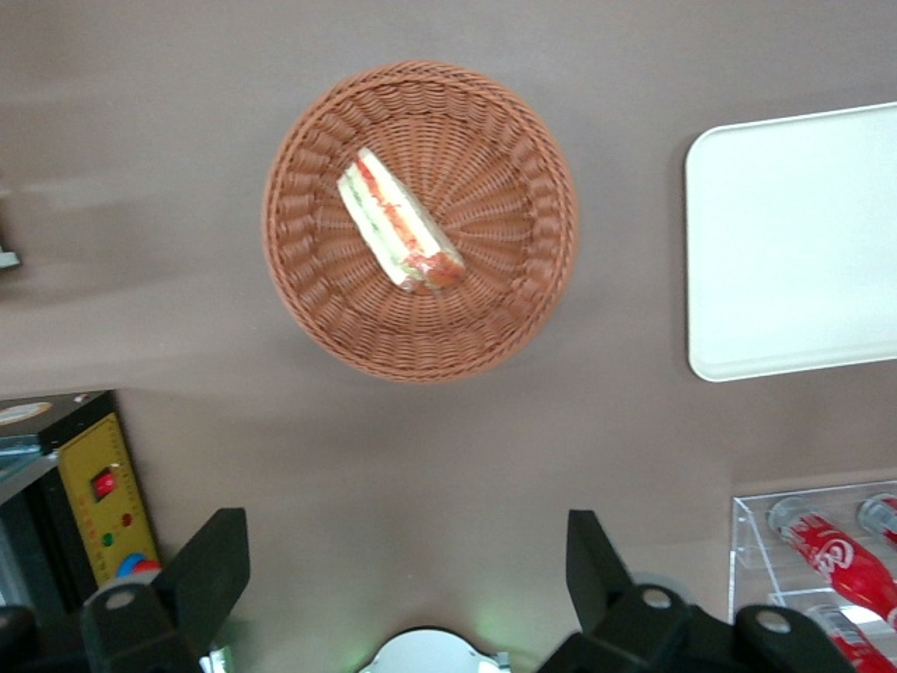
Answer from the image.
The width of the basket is 288 mm.
